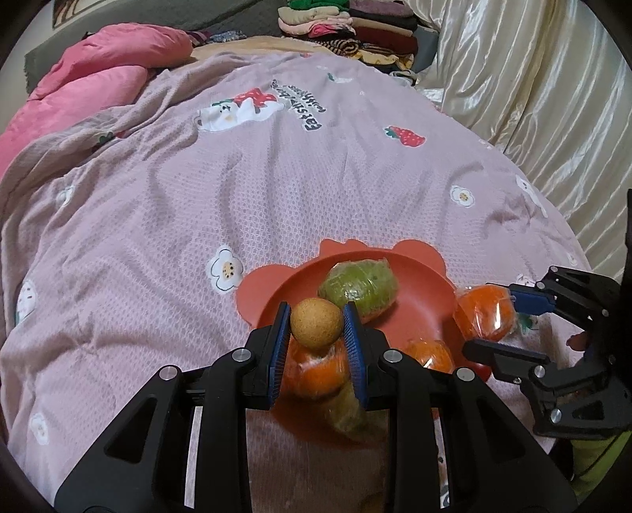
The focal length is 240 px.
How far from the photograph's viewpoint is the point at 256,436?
0.108 meters

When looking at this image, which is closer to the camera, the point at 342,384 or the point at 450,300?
the point at 342,384

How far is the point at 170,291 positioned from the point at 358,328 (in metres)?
0.124

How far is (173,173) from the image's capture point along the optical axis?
208mm

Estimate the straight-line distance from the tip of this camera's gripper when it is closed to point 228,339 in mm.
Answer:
58

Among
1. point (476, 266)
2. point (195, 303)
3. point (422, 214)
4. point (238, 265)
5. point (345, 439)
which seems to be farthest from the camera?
point (422, 214)

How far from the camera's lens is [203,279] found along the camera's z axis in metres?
0.155

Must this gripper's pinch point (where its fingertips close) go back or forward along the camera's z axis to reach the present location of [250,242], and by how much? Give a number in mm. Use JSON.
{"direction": "forward", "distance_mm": 48}

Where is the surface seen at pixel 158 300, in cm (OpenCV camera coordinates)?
(-10.1, 3.1, 13.1)

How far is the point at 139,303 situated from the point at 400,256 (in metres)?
0.189

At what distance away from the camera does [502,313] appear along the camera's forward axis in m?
0.103

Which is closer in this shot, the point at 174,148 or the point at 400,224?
the point at 400,224

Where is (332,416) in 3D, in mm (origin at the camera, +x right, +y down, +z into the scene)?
(9, 84, 104)

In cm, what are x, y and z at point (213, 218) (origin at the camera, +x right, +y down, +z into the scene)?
(-8.1, -2.8, 18.0)

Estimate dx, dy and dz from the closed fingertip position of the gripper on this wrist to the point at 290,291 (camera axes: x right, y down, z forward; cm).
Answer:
(-1.6, -1.0, 2.6)

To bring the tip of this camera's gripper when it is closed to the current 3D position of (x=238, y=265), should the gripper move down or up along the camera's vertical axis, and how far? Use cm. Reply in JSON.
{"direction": "up", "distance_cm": 2.6}

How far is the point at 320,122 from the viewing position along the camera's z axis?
1.004 feet

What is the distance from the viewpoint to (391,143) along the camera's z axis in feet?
0.955

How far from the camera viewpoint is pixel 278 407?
11.4 centimetres

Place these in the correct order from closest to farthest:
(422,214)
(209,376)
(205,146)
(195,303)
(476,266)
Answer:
(209,376)
(195,303)
(476,266)
(422,214)
(205,146)

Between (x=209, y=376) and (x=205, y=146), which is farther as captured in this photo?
(x=205, y=146)

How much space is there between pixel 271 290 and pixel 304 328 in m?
0.056

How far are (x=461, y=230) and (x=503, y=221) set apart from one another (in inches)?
3.87

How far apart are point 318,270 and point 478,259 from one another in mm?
158

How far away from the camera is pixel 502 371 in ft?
0.284

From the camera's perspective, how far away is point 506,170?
1.007 ft

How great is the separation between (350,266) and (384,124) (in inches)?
11.24
